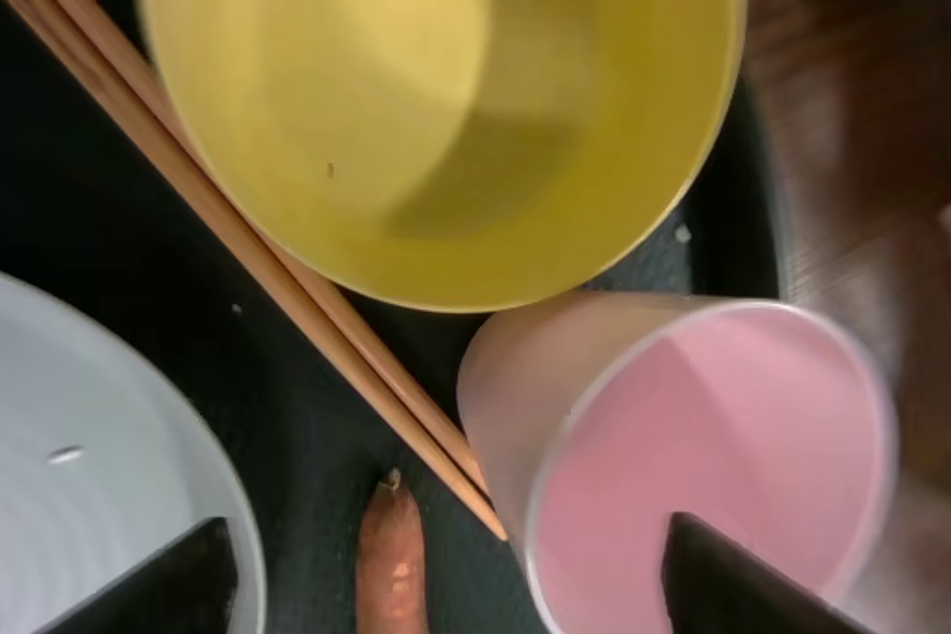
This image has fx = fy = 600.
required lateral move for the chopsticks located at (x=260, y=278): Left
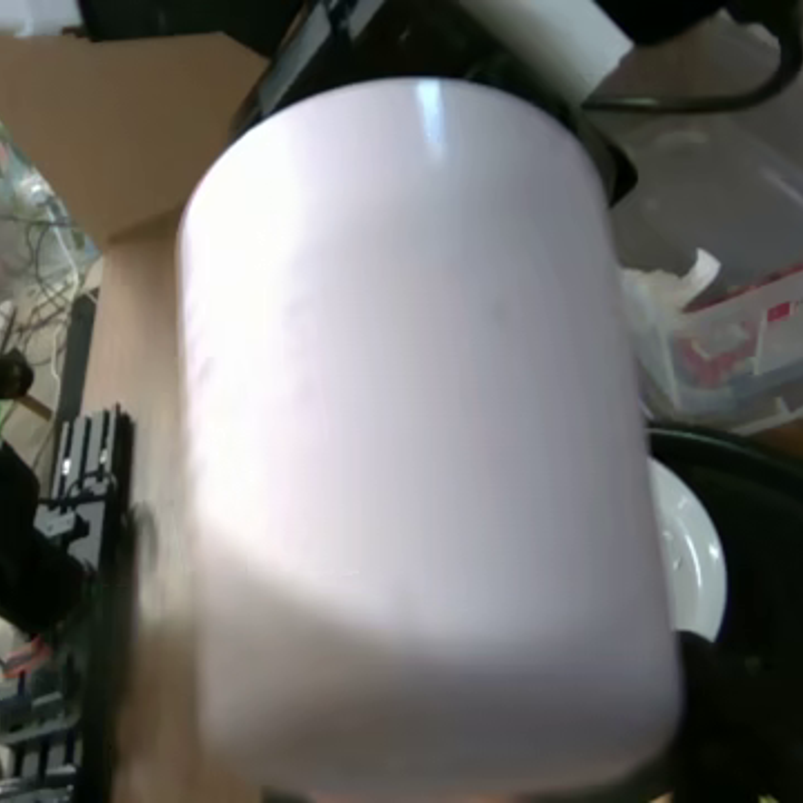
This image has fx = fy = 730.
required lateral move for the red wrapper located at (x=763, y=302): Right
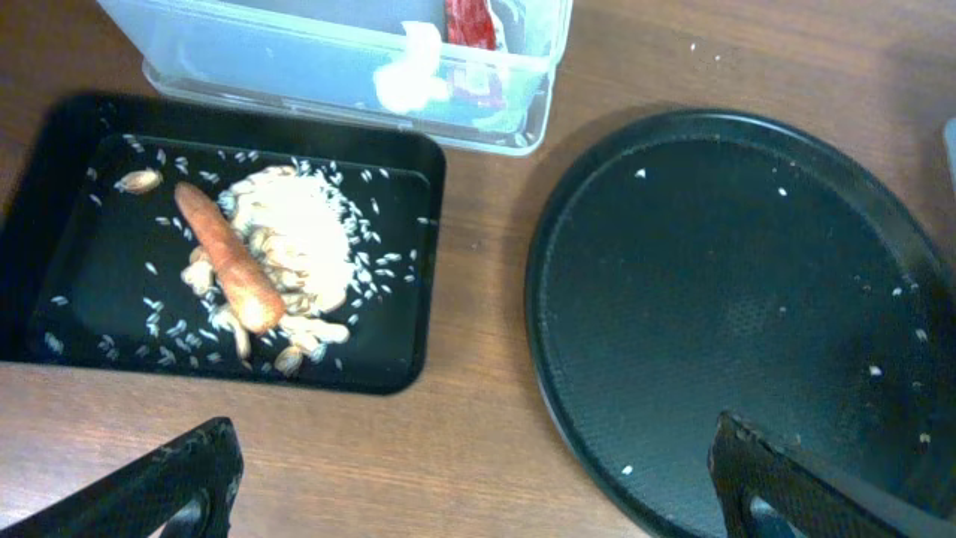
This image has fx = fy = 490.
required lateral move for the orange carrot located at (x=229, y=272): Left
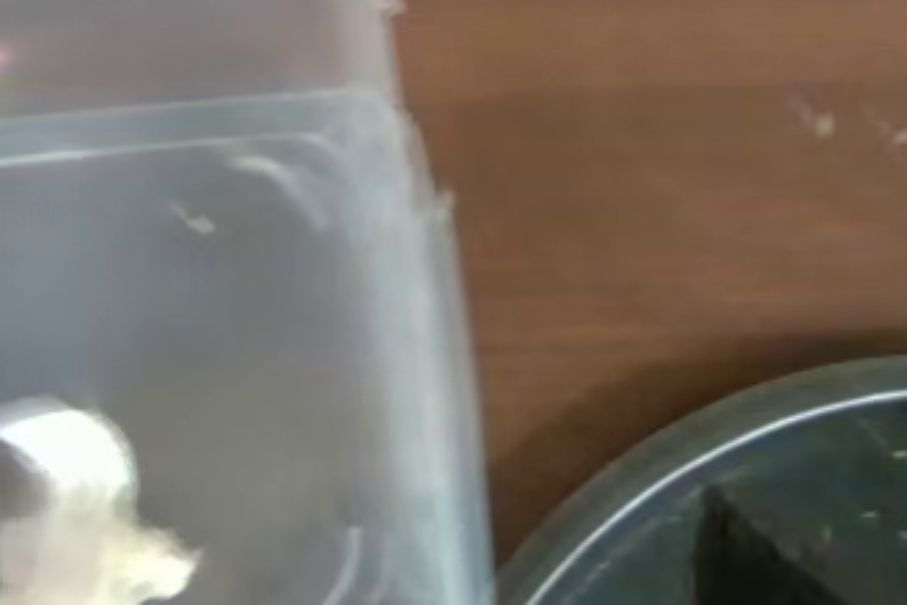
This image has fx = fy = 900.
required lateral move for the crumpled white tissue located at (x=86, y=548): Left
